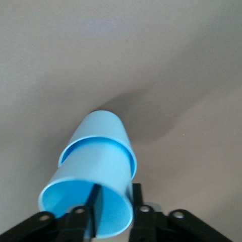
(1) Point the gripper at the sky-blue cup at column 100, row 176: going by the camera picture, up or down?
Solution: Up.
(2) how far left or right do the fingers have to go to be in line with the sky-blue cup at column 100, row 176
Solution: 0.9 centimetres to the left.
